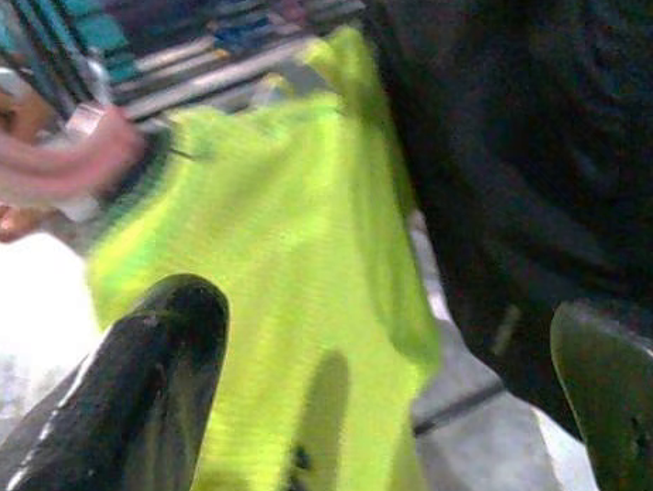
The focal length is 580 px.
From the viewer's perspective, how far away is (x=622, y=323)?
0.254 feet

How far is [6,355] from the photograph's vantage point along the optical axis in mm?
1156

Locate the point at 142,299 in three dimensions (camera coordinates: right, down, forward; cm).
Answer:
(-2.8, 0.8, 8.8)

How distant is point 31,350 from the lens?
3.786 feet

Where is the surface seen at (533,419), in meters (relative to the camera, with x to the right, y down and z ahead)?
(0.315, 0.265, 0.847)

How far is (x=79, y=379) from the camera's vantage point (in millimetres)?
67

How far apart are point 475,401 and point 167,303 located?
0.870 metres

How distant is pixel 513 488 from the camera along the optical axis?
78.4cm

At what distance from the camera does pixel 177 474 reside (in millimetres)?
77

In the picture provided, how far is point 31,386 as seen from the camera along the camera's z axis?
107.8 centimetres

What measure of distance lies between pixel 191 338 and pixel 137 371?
0.013 metres

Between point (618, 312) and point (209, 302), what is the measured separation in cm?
6.2

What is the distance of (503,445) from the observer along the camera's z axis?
32.68 inches

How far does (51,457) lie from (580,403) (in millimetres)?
74

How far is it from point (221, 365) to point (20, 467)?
42 millimetres

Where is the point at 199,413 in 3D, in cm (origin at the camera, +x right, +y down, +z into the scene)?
(-1.9, 2.5, 8.5)

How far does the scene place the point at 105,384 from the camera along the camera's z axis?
65 mm

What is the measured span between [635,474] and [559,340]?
0.085 ft
